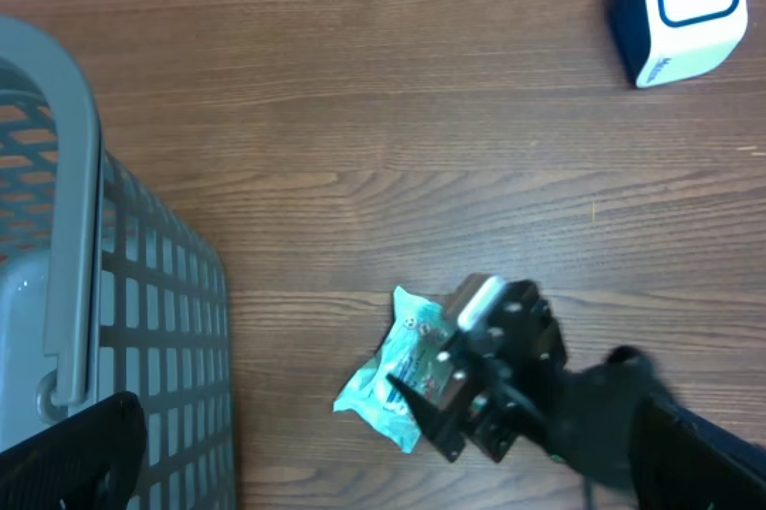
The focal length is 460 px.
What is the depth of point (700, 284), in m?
0.429
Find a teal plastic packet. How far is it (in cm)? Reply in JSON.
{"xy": [403, 359], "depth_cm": 40.3}
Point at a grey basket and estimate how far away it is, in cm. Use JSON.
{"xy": [75, 281], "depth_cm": 17.0}
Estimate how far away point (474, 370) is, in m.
0.308
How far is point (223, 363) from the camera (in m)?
0.386
